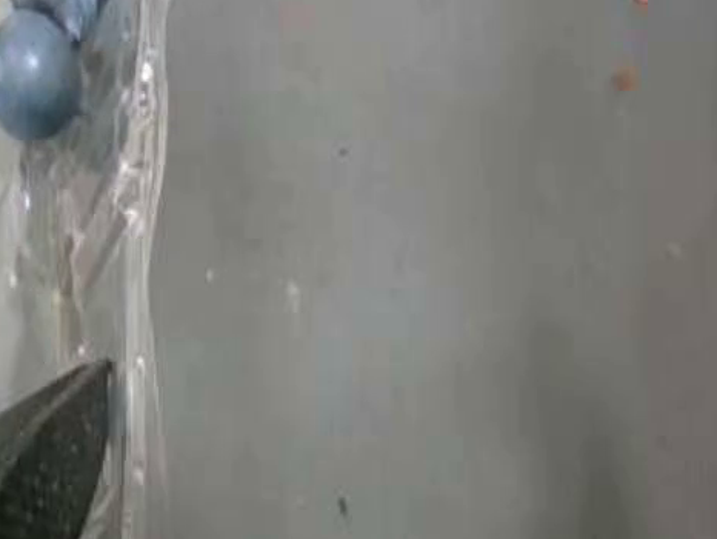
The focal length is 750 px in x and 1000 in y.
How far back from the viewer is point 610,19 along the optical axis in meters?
0.25

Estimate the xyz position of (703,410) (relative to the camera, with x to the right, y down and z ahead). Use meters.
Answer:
(0.079, 0.025, 0.170)

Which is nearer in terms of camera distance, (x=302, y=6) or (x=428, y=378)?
(x=428, y=378)

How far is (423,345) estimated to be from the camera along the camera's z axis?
0.545 ft

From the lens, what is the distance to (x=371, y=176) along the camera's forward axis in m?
0.19

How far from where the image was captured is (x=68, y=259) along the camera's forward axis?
6.35 inches

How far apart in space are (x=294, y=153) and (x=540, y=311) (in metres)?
0.07

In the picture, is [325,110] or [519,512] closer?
[519,512]

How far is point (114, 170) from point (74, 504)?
8.6 cm

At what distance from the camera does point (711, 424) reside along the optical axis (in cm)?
16.9

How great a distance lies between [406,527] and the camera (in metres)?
0.14

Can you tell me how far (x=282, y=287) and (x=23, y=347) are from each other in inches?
2.14

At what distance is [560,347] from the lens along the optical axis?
173 millimetres

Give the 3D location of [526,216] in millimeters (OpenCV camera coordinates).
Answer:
(43, -10, 193)

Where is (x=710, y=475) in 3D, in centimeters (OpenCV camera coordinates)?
(7.7, 3.4, 16.1)

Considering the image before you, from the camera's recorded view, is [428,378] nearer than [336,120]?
Yes

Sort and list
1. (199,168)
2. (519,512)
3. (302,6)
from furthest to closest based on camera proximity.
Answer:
(302,6), (199,168), (519,512)

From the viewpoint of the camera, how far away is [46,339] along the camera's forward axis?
0.15m

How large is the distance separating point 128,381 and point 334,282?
0.05 meters

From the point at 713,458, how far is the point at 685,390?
14 millimetres

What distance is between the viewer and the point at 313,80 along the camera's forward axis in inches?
8.06

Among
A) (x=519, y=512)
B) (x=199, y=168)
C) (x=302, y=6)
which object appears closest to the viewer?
(x=519, y=512)

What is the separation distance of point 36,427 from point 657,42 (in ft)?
0.71
